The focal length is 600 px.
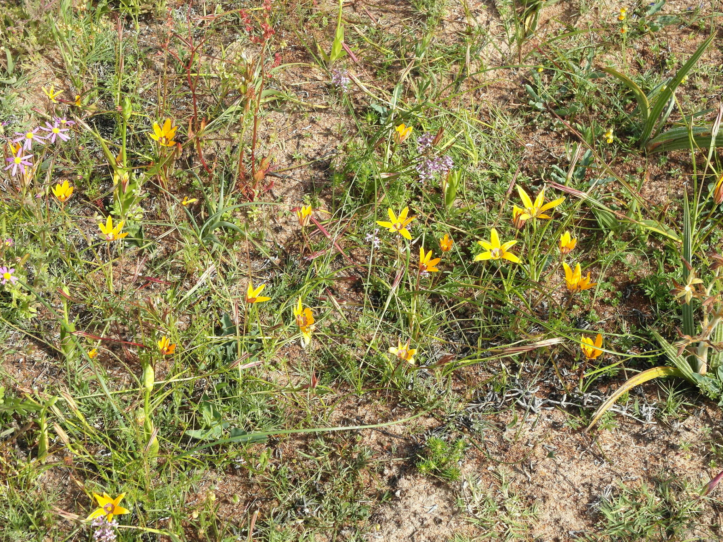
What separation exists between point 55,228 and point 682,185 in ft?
9.24

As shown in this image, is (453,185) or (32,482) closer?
(32,482)

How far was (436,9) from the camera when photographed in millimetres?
3189

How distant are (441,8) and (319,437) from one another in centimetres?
232

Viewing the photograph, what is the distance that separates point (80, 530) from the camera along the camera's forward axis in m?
2.02

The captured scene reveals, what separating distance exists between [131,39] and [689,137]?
8.87 ft

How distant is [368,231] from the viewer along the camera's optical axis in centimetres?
263

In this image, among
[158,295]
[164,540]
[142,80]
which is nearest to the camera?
[164,540]

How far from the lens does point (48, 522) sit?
2020 mm

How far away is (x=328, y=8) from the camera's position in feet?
10.6

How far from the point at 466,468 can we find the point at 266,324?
941mm

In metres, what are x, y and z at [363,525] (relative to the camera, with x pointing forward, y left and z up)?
(2.06, -0.01, -0.87)

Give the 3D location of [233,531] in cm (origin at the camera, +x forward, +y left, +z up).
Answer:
(204, 43, -88)

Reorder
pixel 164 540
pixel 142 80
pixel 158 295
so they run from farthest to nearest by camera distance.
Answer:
pixel 142 80
pixel 158 295
pixel 164 540

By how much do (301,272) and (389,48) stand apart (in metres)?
1.38

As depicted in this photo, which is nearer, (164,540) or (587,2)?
(164,540)

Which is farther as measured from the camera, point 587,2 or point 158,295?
point 587,2

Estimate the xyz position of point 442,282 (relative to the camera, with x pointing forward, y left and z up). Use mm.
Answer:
(2557, -345, -50)

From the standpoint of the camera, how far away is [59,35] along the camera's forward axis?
2.88 metres

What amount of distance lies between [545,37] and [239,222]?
6.15 feet

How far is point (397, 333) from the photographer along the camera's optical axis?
7.91 feet

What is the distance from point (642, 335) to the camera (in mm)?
2398

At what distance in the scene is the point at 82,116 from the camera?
2867 mm
